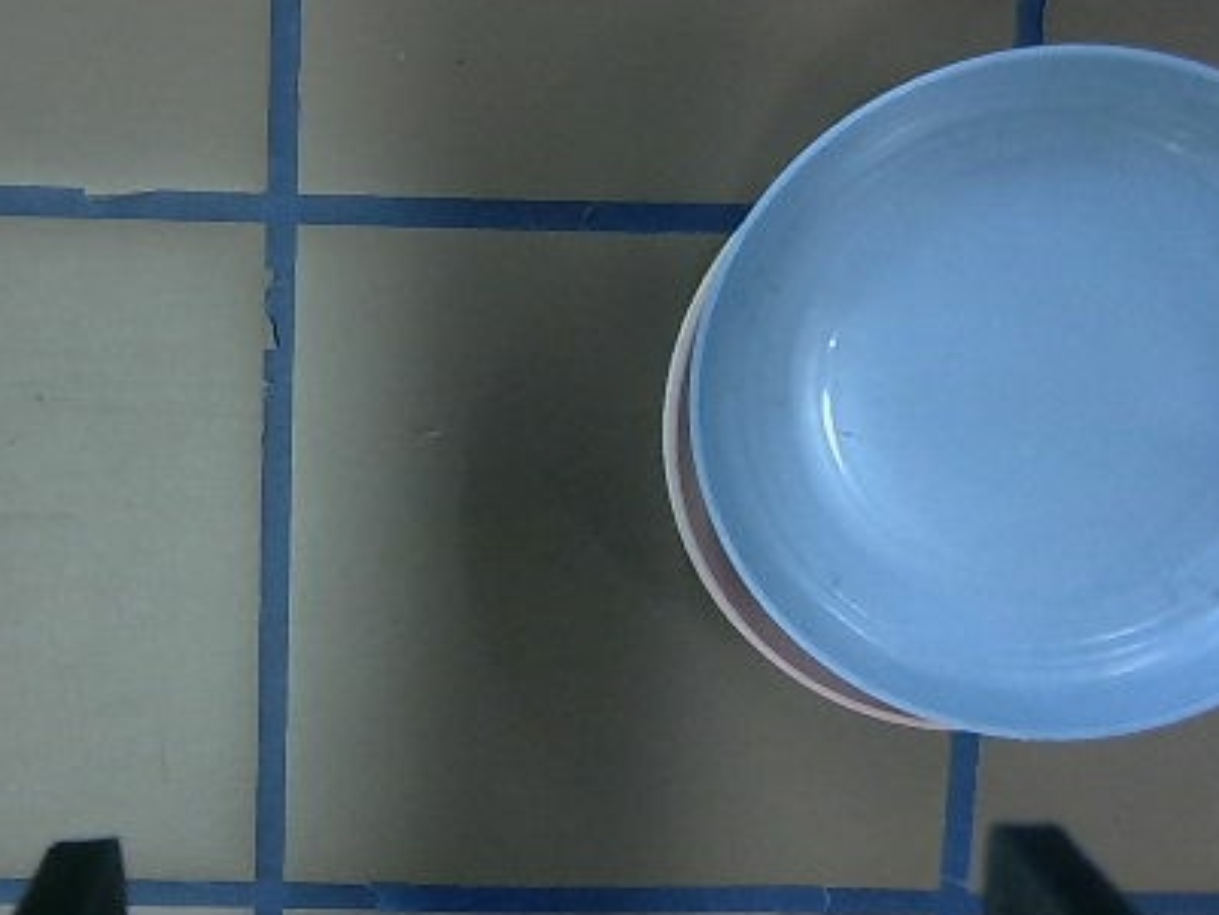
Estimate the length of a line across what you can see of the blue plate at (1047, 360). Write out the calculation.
Physical size ≈ 21.9 cm
Edge pixels: (1045, 50), (1045, 737)
Apparent size = 737 − 50 = 687 px
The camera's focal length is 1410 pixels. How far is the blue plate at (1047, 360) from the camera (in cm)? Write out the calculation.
Depth = focal length × physical size ÷ apparent size = 1410 × 21.9 ÷ 687 = 44.9 cm
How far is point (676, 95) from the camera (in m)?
0.462
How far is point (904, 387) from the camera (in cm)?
47.1
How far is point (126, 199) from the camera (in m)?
0.462
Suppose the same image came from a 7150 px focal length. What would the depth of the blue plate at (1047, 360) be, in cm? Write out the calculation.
Depth = focal length × physical size ÷ apparent size = 7150 × 21.9 ÷ 687 = 227.9 cm
